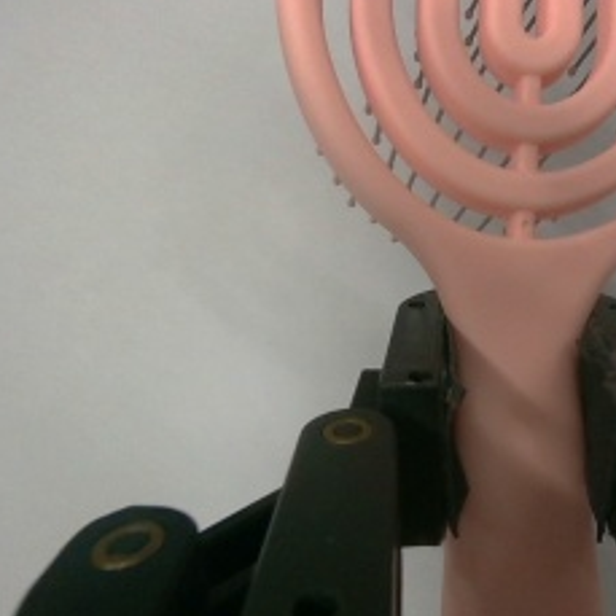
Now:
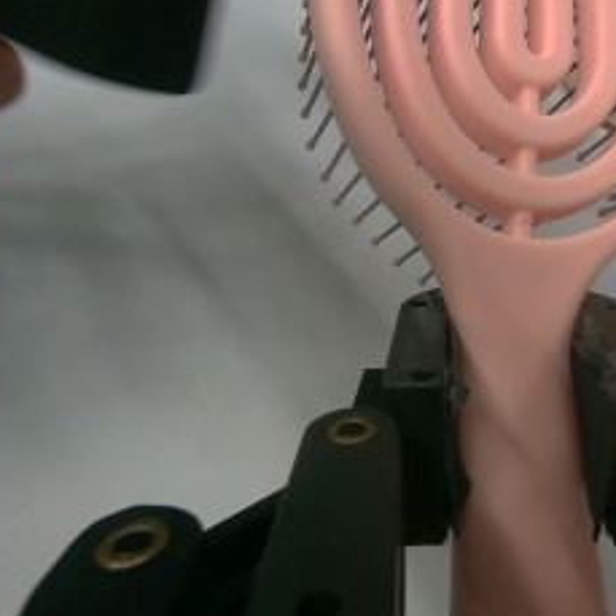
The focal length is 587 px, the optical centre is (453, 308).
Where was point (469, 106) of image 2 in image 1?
moved
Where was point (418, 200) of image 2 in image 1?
moved
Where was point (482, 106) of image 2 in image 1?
moved
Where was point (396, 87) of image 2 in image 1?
moved
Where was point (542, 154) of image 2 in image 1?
moved
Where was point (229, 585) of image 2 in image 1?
on the gripper
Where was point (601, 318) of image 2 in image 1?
on the gripper
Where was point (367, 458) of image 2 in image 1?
on the gripper
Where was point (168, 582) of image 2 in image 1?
on the gripper
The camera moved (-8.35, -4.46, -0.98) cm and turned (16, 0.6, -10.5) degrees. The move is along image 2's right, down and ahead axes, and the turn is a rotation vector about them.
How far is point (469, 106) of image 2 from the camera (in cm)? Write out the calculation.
Match in image 1: it moved, so can't triangulate
Depth: about 8.6 cm
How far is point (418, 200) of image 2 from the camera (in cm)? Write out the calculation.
Match in image 1: it moved, so can't triangulate
Depth: about 8.4 cm
